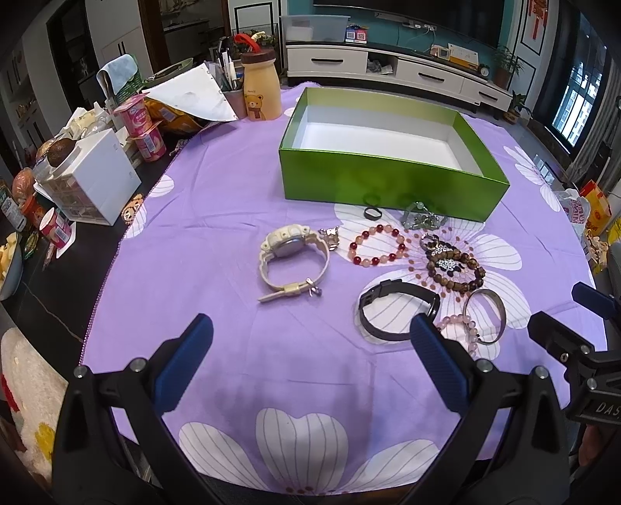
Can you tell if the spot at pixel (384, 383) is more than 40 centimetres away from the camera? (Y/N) N
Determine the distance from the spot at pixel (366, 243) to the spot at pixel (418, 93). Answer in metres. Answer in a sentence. The actual distance between the spot at pixel (366, 243) and the spot at pixel (418, 93) is close to 2.004 metres.
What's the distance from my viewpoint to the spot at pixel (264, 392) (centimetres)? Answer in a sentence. In this image, the depth of the spot at pixel (264, 392) is roughly 17.1 centimetres.
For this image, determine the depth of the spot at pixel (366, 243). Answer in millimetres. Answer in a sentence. From the lens, the spot at pixel (366, 243) is about 252 millimetres away.
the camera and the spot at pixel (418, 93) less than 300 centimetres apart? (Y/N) Y
